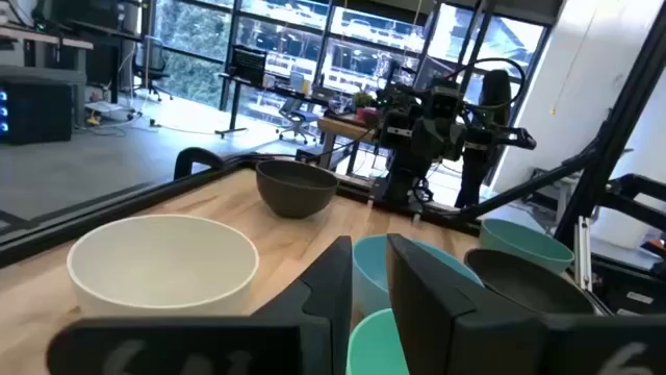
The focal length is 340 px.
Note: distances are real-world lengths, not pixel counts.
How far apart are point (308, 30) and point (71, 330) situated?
16.060ft

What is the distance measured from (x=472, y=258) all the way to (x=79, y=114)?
418.7 centimetres

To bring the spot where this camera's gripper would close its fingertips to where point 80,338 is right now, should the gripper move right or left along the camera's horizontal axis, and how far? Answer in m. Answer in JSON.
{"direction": "left", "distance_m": 0.037}

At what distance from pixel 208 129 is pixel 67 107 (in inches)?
68.64

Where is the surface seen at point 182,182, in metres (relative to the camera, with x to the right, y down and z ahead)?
(-0.275, -0.015, 0.601)

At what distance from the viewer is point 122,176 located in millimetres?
2688

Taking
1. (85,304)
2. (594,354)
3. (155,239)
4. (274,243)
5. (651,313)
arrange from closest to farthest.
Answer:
(594,354), (85,304), (155,239), (274,243), (651,313)

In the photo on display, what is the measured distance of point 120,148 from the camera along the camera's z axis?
3.254m

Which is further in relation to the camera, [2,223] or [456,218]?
[2,223]

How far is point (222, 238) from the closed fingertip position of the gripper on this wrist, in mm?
285

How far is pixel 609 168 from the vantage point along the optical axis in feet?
2.123

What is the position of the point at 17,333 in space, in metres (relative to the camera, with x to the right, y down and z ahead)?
(-0.254, 0.113, 0.267)

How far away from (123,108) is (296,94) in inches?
84.75

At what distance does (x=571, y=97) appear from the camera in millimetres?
3846

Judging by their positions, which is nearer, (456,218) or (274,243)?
(274,243)

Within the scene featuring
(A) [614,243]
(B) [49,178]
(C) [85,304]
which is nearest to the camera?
(C) [85,304]

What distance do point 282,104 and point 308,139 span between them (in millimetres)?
604

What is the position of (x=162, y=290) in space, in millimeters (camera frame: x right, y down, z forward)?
(-183, 104, 353)

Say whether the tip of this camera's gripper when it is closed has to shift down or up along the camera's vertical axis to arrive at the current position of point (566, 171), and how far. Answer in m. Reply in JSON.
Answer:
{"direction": "up", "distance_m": 0.059}

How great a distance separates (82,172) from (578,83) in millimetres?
4994

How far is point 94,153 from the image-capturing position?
298.5cm

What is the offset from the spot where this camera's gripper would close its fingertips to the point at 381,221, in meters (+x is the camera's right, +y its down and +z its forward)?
(0.082, 0.043, 0.586)

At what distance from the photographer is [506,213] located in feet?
11.560

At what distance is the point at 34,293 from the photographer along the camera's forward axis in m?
0.307

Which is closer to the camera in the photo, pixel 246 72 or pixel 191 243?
pixel 191 243

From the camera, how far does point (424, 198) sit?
0.796 meters

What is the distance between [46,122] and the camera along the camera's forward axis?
292.2 centimetres
